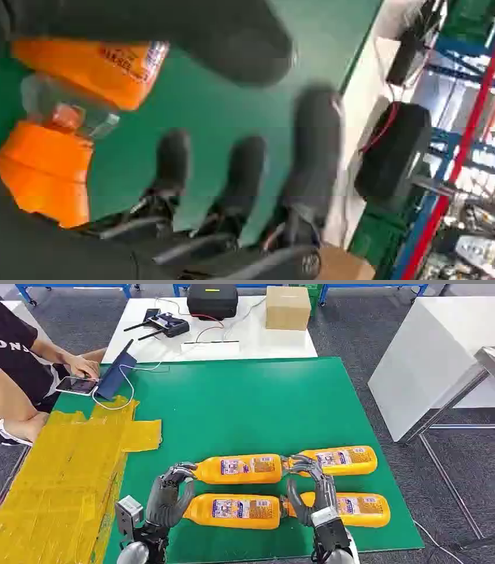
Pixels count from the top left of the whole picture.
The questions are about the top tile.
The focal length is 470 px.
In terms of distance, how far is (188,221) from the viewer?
528 mm

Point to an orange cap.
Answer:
(44, 178)

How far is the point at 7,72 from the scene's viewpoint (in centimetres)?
28.8

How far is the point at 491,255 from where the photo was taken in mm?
3481

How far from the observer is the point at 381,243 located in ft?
7.478

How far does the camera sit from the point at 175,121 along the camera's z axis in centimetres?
44.8

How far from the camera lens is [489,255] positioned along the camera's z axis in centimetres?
349.2

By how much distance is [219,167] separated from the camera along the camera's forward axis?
54.8 centimetres

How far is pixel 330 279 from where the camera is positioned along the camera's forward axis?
96.2 centimetres
